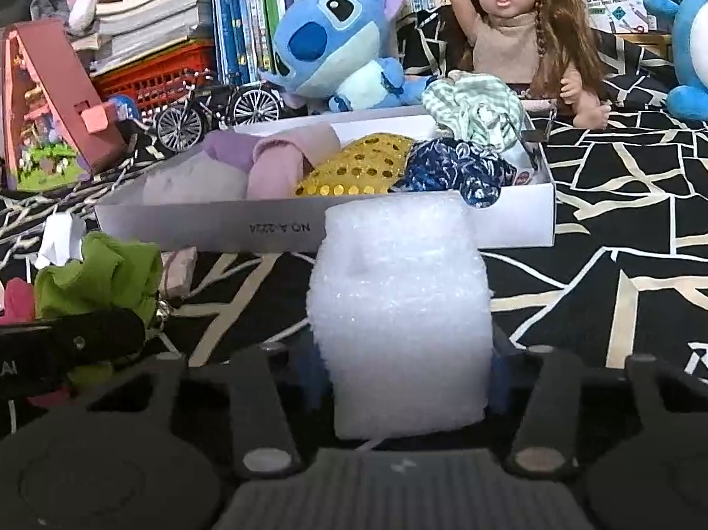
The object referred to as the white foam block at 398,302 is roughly 75 mm long.
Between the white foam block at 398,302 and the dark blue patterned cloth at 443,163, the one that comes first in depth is the white foam block.
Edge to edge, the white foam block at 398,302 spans 47 mm.
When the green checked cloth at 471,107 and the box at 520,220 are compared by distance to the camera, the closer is the box.
